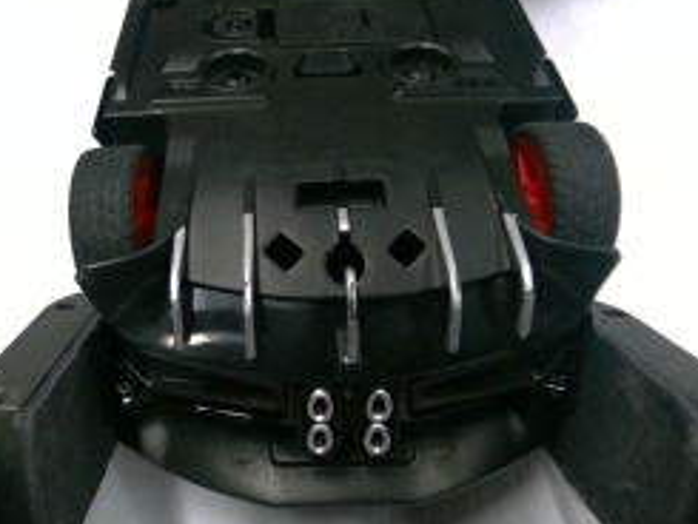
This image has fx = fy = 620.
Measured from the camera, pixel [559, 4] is 6.6 inches away.
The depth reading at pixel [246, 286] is 2.5 inches.
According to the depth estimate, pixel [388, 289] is 2.6 inches from the camera.
